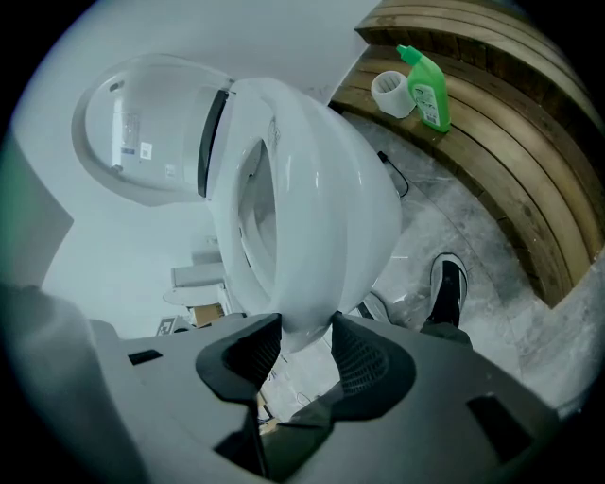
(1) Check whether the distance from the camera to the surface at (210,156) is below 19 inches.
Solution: yep
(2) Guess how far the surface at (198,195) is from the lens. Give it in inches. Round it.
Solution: about 16 inches
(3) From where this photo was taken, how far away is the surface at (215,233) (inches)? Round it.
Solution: about 32 inches
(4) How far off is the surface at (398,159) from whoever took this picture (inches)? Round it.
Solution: about 16 inches
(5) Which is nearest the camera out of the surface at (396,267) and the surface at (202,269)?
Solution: the surface at (396,267)
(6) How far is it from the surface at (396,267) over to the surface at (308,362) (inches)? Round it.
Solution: about 38 inches
